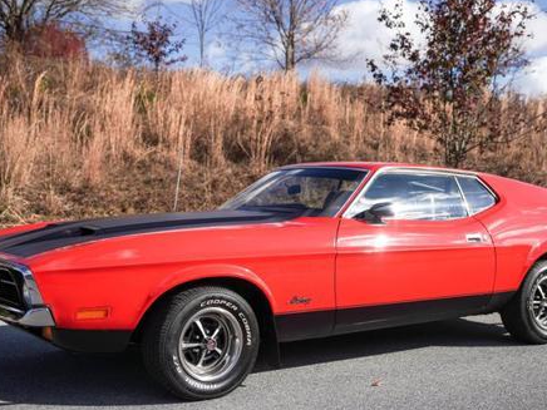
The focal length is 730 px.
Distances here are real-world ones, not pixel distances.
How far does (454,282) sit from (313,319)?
1.24 meters

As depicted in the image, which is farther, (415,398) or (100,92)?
(100,92)

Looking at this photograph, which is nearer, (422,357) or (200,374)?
(200,374)

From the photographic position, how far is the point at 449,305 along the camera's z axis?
17.3 feet

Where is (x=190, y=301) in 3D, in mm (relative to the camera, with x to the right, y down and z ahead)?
(-472, 546, 4162)

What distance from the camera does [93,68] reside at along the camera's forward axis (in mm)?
15377

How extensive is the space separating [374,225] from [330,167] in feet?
2.32

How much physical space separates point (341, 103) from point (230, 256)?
1188cm

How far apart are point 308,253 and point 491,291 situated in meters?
1.70

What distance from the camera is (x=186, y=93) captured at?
14.2 m

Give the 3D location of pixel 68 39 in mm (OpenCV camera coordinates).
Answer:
(-5213, -4211, 18694)

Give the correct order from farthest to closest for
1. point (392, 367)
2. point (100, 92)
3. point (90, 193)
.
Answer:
1. point (100, 92)
2. point (90, 193)
3. point (392, 367)

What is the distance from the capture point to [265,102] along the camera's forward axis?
1478 centimetres

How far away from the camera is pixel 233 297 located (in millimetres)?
4311

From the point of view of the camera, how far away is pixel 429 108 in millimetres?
11687

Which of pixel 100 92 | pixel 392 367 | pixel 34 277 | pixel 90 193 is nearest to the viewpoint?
pixel 34 277

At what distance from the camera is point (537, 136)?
16526 millimetres

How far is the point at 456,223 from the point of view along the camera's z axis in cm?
542

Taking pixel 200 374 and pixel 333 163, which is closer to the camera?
pixel 200 374

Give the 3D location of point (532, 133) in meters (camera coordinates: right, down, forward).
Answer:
(5.84, -1.61, 16.42)

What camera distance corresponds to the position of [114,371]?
4877 millimetres

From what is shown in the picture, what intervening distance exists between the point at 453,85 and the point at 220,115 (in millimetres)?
5126

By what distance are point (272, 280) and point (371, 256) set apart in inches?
30.1
